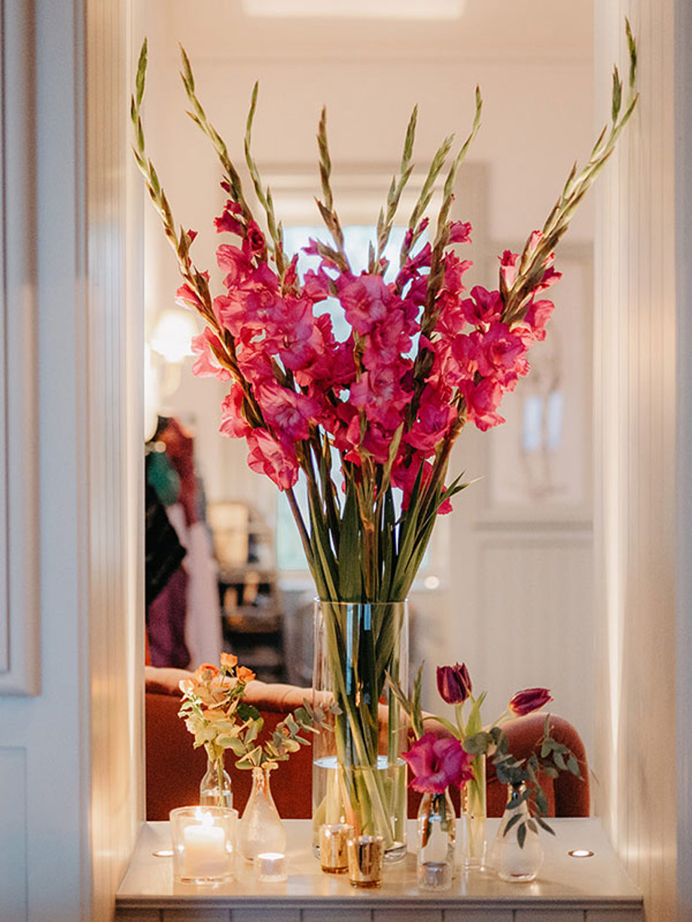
**Estimate the distance from the camera to the glass bottle bud vase seen at x=474, y=818.
A: 142 cm
B: 365 cm
C: 228 cm
D: 89 cm**
C

**Find the distance between the small round glass vase seen at x=516, y=843 and the camera.
A: 223 cm
B: 352 cm**
A

**What depth would a depth sensor at the camera report for the eucalyptus sprig seen at x=278, y=737?
A: 958 cm
B: 368 cm
C: 594 cm
D: 228 cm**
D

**How much distance lies between the eucalyptus sprig seen at x=278, y=737 and the glass bottle bud vase seen at x=474, y=818, point to point?
A: 87 cm
B: 157 cm
C: 48 cm
D: 27 cm**
D

**Give me the direct distance from the candle in glass holder seen at x=202, y=844 to the tall clear glass vase seen at x=361, y=721.
A: 54 cm
B: 25 cm**
B

**Estimate the distance from the camera to the candle in glass holder seen at x=202, y=844.
A: 134 cm
B: 80 cm
C: 223 cm
D: 372 cm**
C

**Work out how far the tall clear glass vase seen at x=361, y=721 is from the camera's viewpoint.
A: 316 cm
B: 225 cm**
B

**Let me know the depth of the tall flower arrangement.
A: 438 cm
B: 212 cm
C: 905 cm**
B

